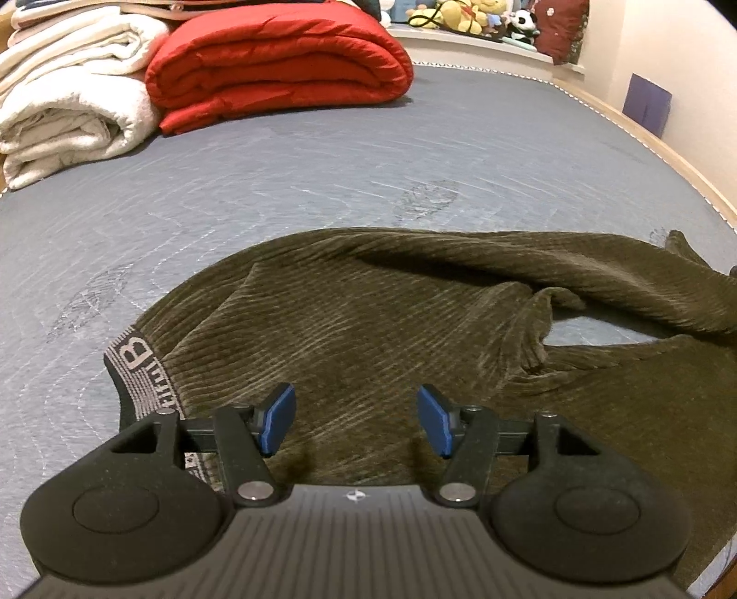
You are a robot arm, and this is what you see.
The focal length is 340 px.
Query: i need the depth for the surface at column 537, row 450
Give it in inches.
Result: 2.9 inches
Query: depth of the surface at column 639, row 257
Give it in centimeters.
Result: 30.0 centimeters
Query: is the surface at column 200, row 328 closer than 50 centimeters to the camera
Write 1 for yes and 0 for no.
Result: 1
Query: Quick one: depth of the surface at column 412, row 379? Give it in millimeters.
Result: 228 millimeters
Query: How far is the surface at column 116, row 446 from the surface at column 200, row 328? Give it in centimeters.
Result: 18.4 centimeters
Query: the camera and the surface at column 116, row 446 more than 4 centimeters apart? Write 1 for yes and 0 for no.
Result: 1
